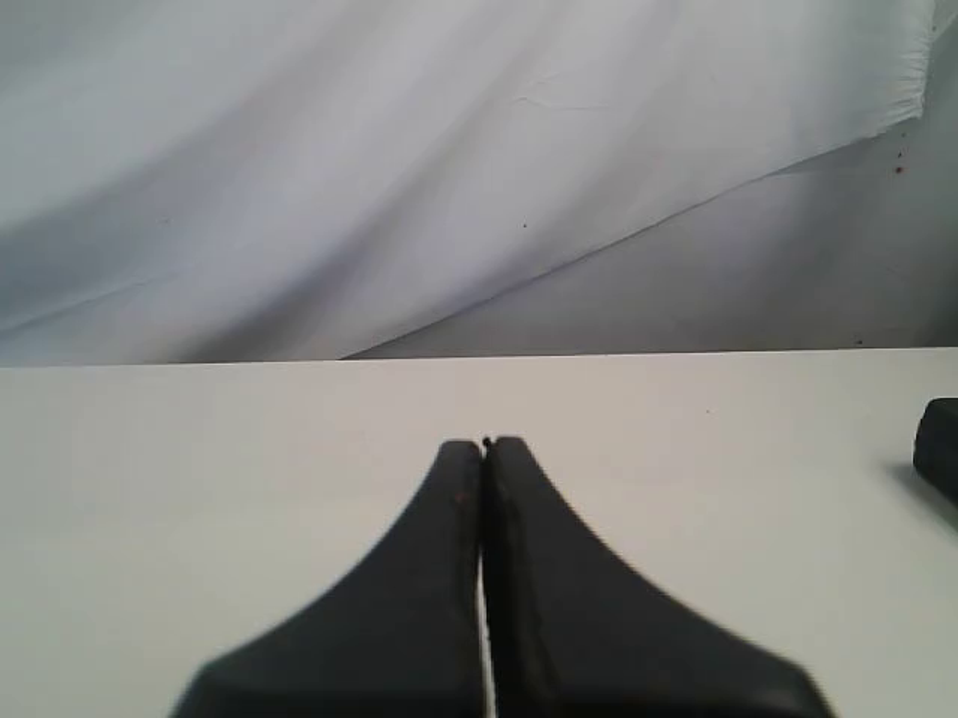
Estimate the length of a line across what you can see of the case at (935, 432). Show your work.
True span ≈ 6.2 cm
Edges: (935, 400), (935, 486)
Span in pixels = 486 − 400 = 86 px
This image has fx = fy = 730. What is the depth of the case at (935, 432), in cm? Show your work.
Distance = focal length × true span / span in pixels = 730 × 6.2 / 86 = 52.6 cm
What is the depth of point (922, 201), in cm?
106.8
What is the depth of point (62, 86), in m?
0.767
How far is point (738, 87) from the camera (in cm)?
94.2
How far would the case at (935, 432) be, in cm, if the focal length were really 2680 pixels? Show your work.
Distance = focal length × true span / span in pixels = 2680 × 6.2 / 86 = 193.2 cm
